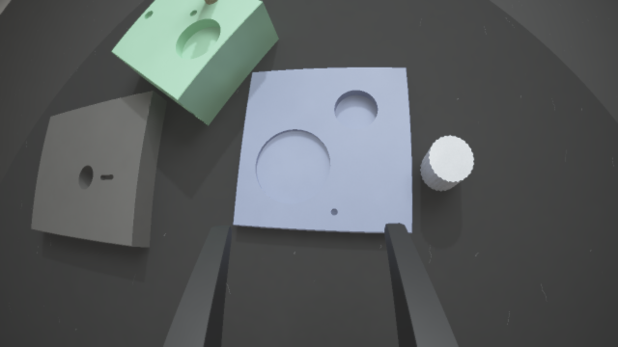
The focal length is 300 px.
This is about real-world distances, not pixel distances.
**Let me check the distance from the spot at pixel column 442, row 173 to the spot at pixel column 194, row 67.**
16.9 cm.

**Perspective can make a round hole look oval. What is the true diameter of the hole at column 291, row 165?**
5.0 cm.

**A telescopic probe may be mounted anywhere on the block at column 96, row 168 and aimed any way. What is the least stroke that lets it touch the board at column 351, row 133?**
7.7 cm.

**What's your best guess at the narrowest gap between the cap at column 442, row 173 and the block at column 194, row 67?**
14.6 cm.

